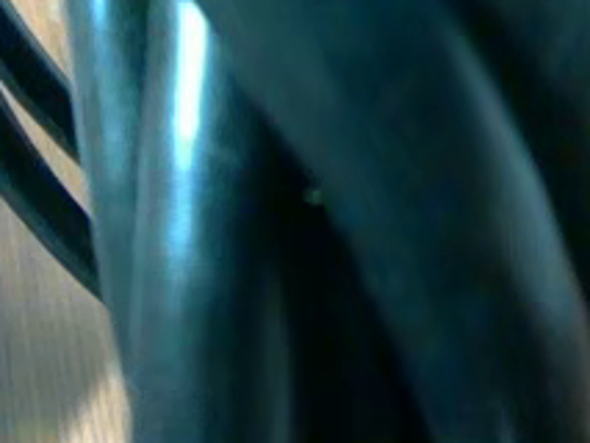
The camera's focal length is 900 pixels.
If you stretched a string from the spot at column 488, row 353 straight to the spot at column 220, row 278, how long would it be in mm? Digits only. 20
So how far away from us is the spot at column 206, row 197 in this picture in mm? Digits only. 63
please estimate depth for the spot at column 472, row 386
Give it in mm. Digits only. 64
does the spot at column 220, row 278 exceed 100 millimetres in distance from the camera
Write 1 for yes and 0 for no. 0
The spot at column 289, row 436 — depth in mm? Digits only. 62
Along the viewing direction, how far away is the spot at column 214, row 441 in mm? Digits only. 62
How far from the camera would you say the spot at column 488, row 353 is in mm? Digits only. 63
